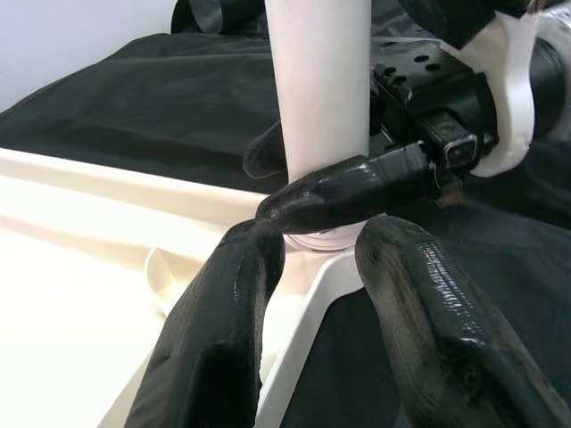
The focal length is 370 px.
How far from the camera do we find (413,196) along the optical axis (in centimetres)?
13.3

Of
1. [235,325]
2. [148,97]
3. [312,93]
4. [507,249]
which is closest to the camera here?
[235,325]

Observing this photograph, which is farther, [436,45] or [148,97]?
[148,97]

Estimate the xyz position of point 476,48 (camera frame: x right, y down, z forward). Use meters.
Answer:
(0.067, -0.059, 0.127)

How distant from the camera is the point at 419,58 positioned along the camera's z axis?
14.9 centimetres

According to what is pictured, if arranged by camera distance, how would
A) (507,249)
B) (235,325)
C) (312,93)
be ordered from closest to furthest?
1. (235,325)
2. (312,93)
3. (507,249)

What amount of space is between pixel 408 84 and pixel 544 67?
0.053 metres

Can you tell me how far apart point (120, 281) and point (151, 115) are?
0.250 metres

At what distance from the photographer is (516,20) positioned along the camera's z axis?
11.0 centimetres

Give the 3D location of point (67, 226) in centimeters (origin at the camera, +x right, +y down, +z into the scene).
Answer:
(-14.2, 0.9, 23.2)

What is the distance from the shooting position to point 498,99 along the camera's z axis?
0.428 feet

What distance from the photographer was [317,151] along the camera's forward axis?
0.136 m

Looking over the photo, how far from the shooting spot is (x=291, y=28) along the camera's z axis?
0.375 feet

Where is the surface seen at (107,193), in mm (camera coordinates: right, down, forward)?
(-117, -13, 234)

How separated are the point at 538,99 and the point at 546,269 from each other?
3.58 inches

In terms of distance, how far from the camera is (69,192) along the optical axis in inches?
9.72

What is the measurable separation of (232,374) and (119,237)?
0.184m

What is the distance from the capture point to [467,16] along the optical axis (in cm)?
11.3

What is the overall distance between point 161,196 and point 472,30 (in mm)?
173

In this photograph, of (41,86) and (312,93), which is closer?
(312,93)

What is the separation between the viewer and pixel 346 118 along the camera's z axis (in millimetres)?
131

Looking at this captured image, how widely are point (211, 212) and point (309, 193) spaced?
0.089 metres
